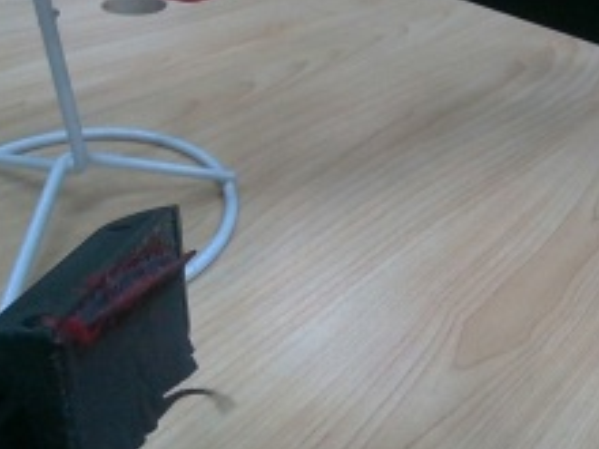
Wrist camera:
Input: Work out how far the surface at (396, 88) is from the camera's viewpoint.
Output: Approx. 15 inches
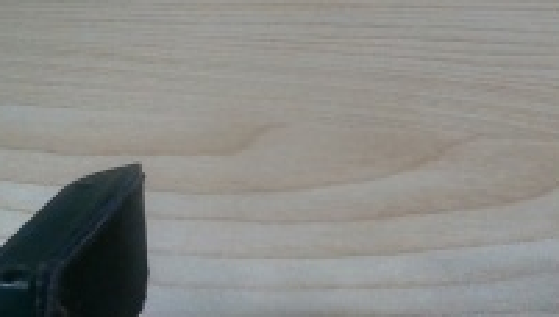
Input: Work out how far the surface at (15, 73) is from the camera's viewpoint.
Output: Approx. 8 inches
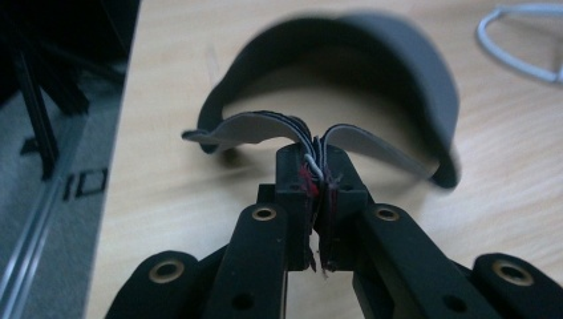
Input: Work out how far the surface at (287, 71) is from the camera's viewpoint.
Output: Approx. 10 inches
